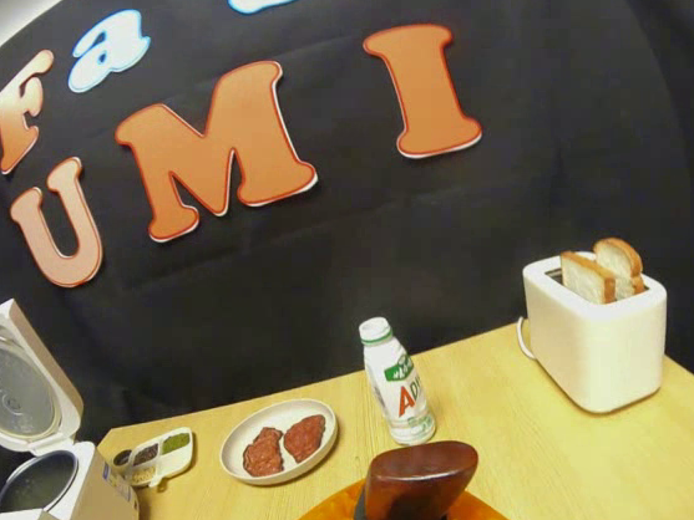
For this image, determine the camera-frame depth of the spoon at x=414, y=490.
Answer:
8 cm
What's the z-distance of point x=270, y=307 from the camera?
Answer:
77 cm
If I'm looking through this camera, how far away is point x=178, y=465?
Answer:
56 cm
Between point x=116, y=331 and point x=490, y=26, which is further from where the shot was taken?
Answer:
point x=116, y=331
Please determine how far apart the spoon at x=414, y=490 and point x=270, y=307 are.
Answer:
71 cm
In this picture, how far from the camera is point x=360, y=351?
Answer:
77 cm
